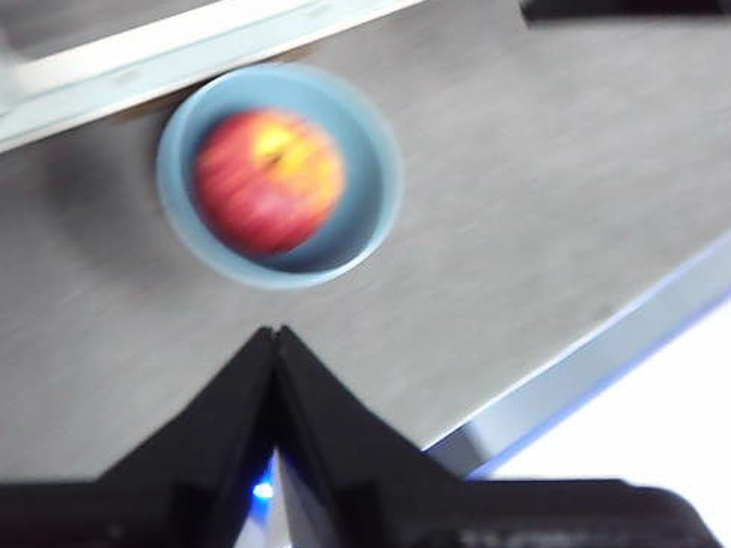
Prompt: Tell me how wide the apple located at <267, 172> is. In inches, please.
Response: 3.0 inches

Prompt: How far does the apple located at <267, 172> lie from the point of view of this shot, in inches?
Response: 13.1 inches

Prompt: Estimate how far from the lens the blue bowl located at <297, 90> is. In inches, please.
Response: 14.6 inches

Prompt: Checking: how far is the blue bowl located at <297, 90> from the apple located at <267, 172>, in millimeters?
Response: 63 millimeters

